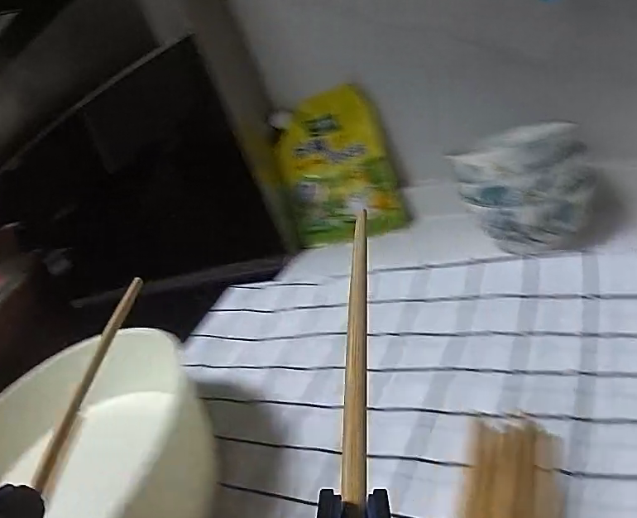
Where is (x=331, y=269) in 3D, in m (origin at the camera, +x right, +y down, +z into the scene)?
(0.014, 0.011, 0.544)

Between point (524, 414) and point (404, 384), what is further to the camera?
point (404, 384)

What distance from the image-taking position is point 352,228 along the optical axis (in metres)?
0.584

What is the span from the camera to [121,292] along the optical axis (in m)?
0.783

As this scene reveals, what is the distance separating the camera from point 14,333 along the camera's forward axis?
437mm

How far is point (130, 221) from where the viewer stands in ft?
2.272

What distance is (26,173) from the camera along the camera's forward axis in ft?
2.439

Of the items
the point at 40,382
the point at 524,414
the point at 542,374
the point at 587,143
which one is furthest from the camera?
the point at 587,143

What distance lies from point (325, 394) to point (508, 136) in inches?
11.98

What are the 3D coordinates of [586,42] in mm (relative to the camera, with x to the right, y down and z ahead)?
(245, -225, 411)

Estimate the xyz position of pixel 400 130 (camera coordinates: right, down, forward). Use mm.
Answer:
(88, -146, 550)

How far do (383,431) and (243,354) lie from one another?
7.09 inches

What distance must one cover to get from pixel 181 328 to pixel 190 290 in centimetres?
11.0

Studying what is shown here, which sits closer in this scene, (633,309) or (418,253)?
(633,309)

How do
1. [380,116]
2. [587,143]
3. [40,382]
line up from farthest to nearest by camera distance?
1. [380,116]
2. [587,143]
3. [40,382]

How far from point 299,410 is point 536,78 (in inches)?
15.18

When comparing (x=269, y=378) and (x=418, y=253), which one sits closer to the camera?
(x=269, y=378)

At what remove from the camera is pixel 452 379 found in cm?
31.4

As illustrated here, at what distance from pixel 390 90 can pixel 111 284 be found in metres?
0.531

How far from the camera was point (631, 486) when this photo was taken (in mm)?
193

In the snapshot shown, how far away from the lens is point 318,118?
57.8 centimetres

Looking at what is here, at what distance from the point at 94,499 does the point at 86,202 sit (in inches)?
20.61

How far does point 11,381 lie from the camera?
434 millimetres
